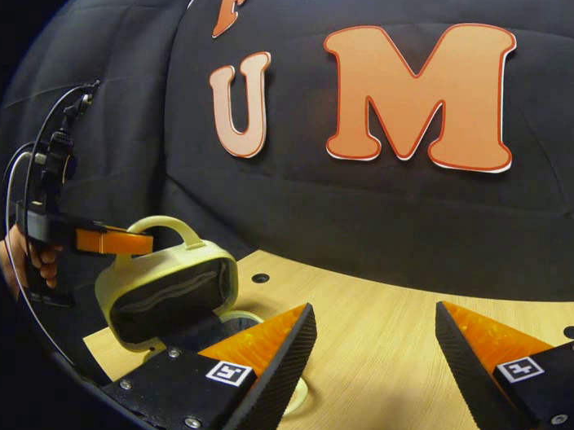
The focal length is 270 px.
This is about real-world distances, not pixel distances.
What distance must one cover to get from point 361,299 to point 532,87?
66.3 cm

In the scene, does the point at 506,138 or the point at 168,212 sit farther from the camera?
the point at 168,212

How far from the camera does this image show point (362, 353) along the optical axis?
46.2 centimetres

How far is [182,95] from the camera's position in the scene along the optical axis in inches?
34.59

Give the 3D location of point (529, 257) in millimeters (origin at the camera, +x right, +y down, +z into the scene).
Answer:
(488, 121, 364)

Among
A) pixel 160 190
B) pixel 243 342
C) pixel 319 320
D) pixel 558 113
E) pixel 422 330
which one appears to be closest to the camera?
pixel 243 342

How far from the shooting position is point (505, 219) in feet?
1.207

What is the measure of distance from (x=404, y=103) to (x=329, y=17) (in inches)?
11.93

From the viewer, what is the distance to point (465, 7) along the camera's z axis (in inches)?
9.44

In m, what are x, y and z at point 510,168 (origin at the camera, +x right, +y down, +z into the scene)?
(0.378, -0.087, 0.321)

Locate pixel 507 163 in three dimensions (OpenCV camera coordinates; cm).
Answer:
(36.9, -9.8, 32.0)

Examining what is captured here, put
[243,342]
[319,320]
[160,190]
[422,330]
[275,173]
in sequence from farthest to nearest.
[160,190] > [275,173] > [319,320] > [422,330] > [243,342]

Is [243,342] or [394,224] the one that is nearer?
[243,342]

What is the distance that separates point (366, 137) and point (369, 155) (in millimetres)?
44

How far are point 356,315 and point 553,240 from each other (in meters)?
0.490

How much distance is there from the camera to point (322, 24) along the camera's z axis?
43.9 centimetres

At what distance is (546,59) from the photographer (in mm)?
187

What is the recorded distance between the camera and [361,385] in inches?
15.12

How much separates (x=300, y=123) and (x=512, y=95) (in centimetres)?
44.7

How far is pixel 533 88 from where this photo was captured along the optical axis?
0.231m

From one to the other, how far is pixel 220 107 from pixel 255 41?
0.246 m

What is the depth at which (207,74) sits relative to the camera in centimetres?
75.2

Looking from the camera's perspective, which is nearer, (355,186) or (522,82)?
(522,82)
